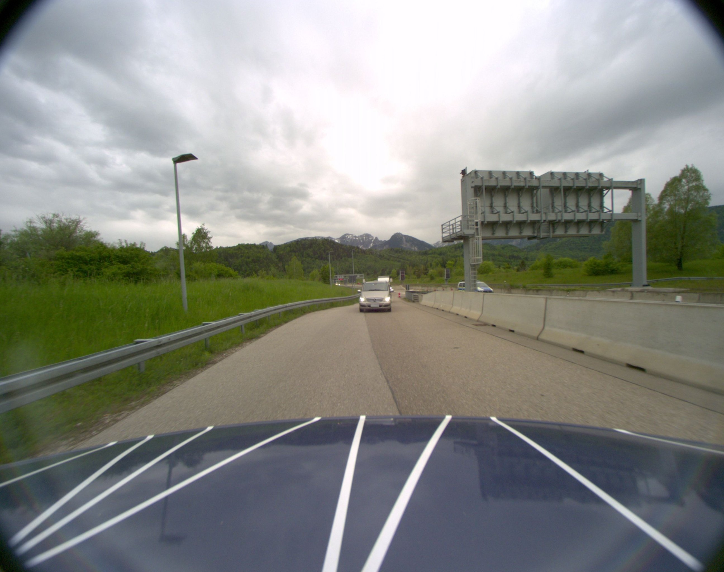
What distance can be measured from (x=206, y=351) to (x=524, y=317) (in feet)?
29.0

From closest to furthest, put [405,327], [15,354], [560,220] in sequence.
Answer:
1. [15,354]
2. [405,327]
3. [560,220]

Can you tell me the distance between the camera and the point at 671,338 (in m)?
3.97

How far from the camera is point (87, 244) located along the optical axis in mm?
14181

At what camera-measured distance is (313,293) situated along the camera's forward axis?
24534 millimetres

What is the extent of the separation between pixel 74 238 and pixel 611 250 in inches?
2801

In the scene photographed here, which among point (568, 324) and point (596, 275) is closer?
point (568, 324)

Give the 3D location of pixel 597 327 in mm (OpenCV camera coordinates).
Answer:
(4805, 786, 5228)

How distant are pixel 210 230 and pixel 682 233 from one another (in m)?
74.0

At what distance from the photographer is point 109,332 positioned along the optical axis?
6.32 m

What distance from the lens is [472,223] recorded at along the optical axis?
57.6ft

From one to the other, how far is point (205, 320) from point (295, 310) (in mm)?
6043

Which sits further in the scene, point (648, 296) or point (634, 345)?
point (648, 296)

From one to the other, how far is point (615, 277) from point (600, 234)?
104 feet

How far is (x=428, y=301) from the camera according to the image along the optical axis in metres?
19.1

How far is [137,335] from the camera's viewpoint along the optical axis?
6.72 meters

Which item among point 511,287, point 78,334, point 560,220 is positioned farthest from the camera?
point 511,287

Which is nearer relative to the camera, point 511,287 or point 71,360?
point 71,360

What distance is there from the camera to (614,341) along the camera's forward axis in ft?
15.9

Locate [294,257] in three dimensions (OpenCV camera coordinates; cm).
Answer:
(-2025, -934, 7488)

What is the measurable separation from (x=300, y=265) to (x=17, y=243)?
6124 cm

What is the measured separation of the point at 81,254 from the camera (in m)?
12.6

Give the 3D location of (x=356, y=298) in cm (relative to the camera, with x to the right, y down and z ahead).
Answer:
(-79, 110, 2851)
